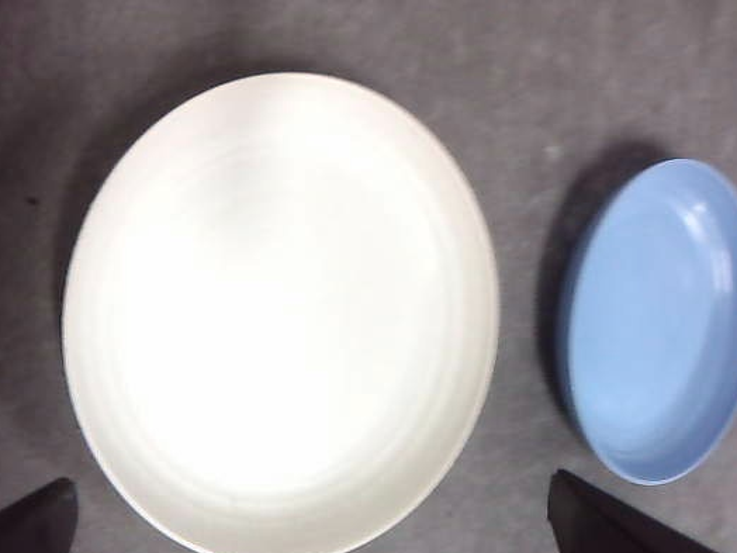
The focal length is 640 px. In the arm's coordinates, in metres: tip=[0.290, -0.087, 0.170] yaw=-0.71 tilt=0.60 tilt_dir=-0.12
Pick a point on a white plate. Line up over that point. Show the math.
White plate: pixel (282, 303)
Where the gripper would land: (137, 406)
Error right in the picture ≈ 0.067 m
Error up in the picture ≈ 0.040 m
Picture right, in the arm's axes = (cos(yaw), sin(yaw)) = (cos(-0.71), sin(-0.71)) = (0.758, -0.652)
Picture up, in the arm's axes = (-sin(yaw), cos(yaw)) = (0.652, 0.758)
Move = error right · picture right + error up · picture up = 0.067 · (0.758, -0.652) + 0.040 · (0.652, 0.758) = (0.077, -0.013) m
New position = tip + move = (0.290, -0.087) + (0.077, -0.013) = (0.367, -0.100) m
Distance to move = √(0.077² + (-0.013)²) = 0.078 m
Lined up already (within 0.02 m)? 0.078 ≥ 0.02, so no
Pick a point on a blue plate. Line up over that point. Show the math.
Blue plate: pixel (657, 331)
Where the gripper would land: (137, 406)
Error right in the picture ≈ 0.336 m
Error up in the picture ≈ 0.023 m
Picture right, in the arm's axes = (cos(yaw), sin(yaw)) = (cos(-0.71), sin(-0.71)) = (0.758, -0.652)
Picture up, in the arm's axes = (-sin(yaw), cos(yaw)) = (0.652, 0.758)
Move = error right · picture right + error up · picture up = 0.336 · (0.758, -0.652) + 0.023 · (0.652, 0.758) = (0.270, -0.202) m
New position = tip + move = (0.290, -0.087) + (0.270, -0.202) = (0.560, -0.289) m
Distance to move = √(0.270² + (-0.202)²) = 0.337 m
Lined up already (within 0.02 m)? 0.337 ≥ 0.02, so no
